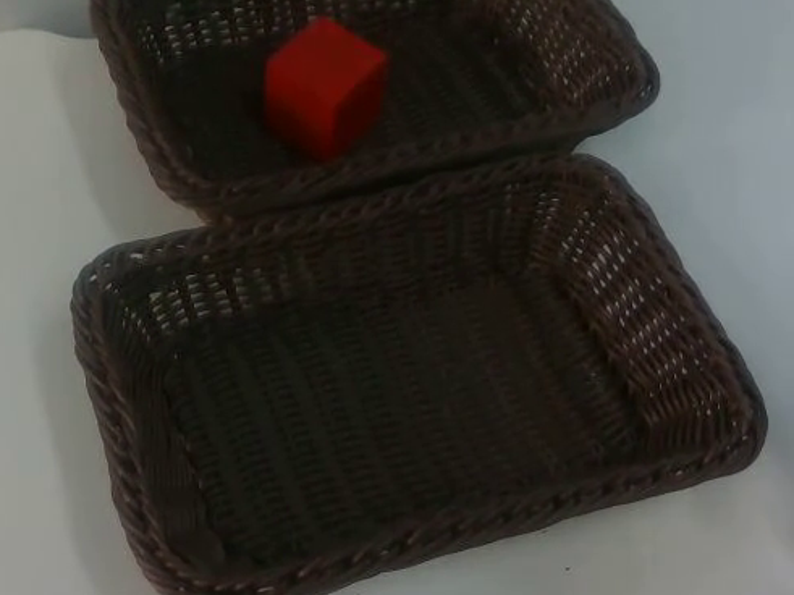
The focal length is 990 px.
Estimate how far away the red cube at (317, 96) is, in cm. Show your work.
Physical size: about 6.8 cm
Edges: (289, 141), (355, 35)
Size in the image = sqrt((355 - 289)^2 + (141 - 35)^2) = 125 px
Depth = focal length * physical size / size in the image = 990 * 6.8 / 125 = 53.9 cm
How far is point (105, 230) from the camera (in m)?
0.571
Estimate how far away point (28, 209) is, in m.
0.576
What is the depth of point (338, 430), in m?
0.495
